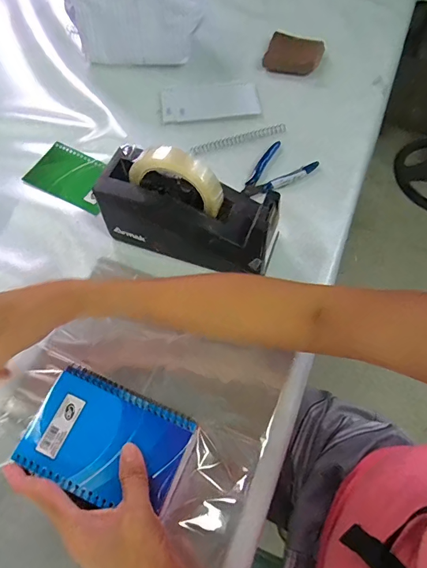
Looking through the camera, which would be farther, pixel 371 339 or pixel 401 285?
pixel 401 285

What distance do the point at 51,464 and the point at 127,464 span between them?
0.07 m

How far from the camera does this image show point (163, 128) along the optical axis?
1.966 ft

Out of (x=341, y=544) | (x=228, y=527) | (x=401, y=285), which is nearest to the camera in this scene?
(x=228, y=527)

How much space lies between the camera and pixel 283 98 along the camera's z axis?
611 millimetres

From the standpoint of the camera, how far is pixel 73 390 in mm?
344

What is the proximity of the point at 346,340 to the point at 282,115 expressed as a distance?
41.8 cm

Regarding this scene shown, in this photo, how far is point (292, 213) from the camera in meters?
0.51

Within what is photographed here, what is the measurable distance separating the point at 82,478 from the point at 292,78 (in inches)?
25.29

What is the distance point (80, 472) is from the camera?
317mm

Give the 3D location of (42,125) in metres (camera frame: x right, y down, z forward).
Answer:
(-0.255, -0.238, 0.578)

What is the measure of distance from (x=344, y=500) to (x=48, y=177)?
57.0 centimetres

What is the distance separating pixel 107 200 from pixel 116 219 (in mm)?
30

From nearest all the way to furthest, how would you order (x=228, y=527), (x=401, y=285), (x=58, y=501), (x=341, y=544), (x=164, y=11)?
(x=58, y=501)
(x=228, y=527)
(x=341, y=544)
(x=164, y=11)
(x=401, y=285)

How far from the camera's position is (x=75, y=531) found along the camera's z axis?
276mm

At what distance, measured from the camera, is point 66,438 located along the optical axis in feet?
1.07

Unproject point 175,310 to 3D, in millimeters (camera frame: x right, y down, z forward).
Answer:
(-35, 24, 351)

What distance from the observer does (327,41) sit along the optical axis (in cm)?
66.7

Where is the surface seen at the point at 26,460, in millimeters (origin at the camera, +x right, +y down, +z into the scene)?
(-154, 146, 319)

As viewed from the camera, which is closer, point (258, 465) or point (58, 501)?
point (58, 501)

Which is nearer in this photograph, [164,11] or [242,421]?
[242,421]

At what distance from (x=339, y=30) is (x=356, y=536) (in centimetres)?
75.0

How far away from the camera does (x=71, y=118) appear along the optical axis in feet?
1.90
